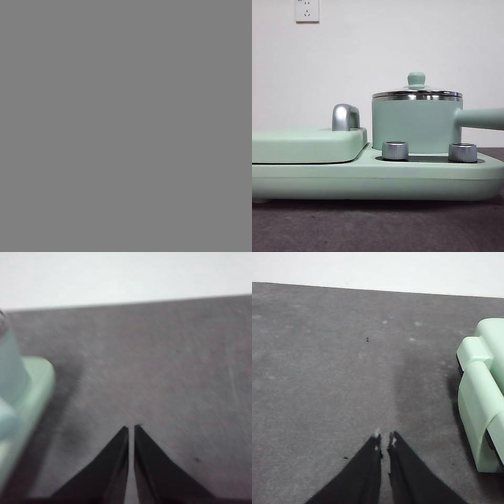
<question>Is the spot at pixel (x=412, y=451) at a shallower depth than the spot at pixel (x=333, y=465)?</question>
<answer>Yes.</answer>
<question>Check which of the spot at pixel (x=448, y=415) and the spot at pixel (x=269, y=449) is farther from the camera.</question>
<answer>The spot at pixel (x=448, y=415).</answer>
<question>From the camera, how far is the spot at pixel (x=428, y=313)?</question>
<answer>0.578 m.</answer>
